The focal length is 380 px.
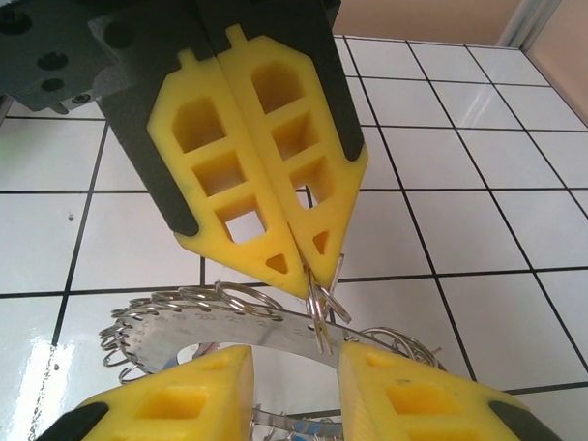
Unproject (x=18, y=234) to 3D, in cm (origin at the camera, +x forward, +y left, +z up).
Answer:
(30.4, 22.3, -1.1)

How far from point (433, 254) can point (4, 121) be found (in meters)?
0.438

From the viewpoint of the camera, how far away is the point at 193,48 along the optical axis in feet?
0.262

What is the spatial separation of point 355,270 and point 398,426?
27.4cm

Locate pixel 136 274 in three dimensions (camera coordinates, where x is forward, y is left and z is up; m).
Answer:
(0.298, 0.124, -0.042)

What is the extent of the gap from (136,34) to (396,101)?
0.459 m

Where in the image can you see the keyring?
[241, 333]

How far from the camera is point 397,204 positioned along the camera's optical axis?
0.382m

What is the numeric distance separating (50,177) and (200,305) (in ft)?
1.006

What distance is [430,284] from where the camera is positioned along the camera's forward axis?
0.330m

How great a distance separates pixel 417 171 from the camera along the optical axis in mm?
415

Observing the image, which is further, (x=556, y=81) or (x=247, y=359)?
(x=556, y=81)

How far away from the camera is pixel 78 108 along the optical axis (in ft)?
1.313

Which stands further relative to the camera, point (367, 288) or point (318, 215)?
point (367, 288)

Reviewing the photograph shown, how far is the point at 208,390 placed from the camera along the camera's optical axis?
0.226 ft

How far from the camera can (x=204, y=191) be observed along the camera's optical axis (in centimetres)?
8.9

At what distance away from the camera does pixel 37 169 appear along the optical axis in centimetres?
34.5

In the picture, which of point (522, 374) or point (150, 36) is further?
point (522, 374)
